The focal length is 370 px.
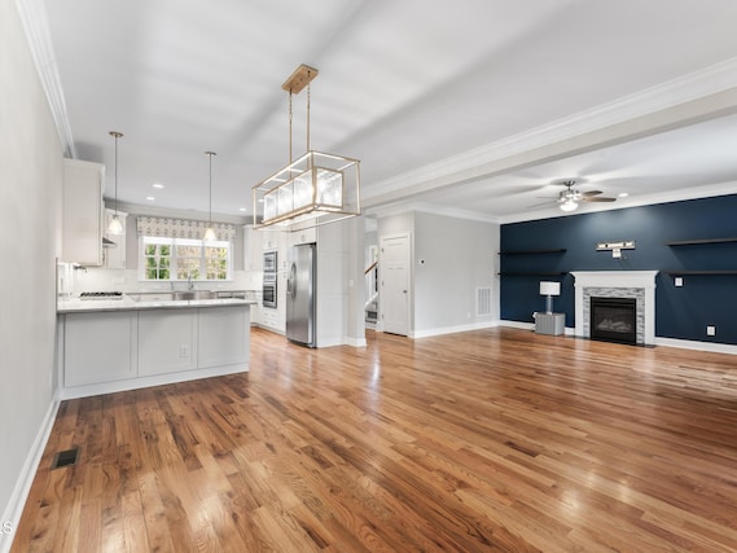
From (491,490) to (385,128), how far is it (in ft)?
10.5

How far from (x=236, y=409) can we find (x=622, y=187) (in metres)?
6.37

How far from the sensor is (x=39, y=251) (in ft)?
8.94

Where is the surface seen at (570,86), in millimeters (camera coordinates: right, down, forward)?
(1562, -1471, 2816)

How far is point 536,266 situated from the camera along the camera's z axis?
821 centimetres

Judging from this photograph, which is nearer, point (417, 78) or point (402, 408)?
point (417, 78)

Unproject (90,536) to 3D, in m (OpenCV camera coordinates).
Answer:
(-1.27, 1.19, 1.77)

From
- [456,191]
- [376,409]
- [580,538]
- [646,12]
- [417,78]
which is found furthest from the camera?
[456,191]

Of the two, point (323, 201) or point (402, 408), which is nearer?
point (323, 201)

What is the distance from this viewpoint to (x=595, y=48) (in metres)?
2.37

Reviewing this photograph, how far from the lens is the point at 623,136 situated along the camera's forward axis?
304 centimetres

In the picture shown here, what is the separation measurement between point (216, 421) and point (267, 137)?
9.20 feet

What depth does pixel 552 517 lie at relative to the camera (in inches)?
72.3

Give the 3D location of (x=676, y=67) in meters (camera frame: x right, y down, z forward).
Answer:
(2.17, -1.47, 2.53)

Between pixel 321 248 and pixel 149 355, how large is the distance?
3.06 metres

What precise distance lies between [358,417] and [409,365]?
195cm

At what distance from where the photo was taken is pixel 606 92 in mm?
2881

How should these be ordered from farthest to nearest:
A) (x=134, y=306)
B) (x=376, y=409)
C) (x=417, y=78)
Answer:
1. (x=134, y=306)
2. (x=376, y=409)
3. (x=417, y=78)

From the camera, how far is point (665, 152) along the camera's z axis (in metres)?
4.19

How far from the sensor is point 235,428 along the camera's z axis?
300cm

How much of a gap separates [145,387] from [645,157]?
6.33 m

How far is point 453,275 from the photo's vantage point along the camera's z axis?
8.06m

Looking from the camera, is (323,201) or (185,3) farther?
(323,201)
